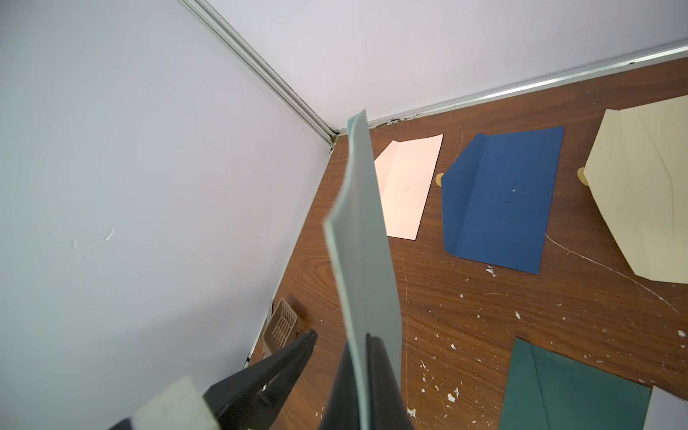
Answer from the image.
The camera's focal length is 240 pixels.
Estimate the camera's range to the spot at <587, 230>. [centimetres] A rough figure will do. 32 cm
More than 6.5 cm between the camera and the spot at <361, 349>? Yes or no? yes
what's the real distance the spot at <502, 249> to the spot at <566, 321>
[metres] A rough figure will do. 0.11 m
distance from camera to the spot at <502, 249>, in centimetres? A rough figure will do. 36 cm
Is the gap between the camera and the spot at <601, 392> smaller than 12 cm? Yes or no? no
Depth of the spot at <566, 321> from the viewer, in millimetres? 292 mm
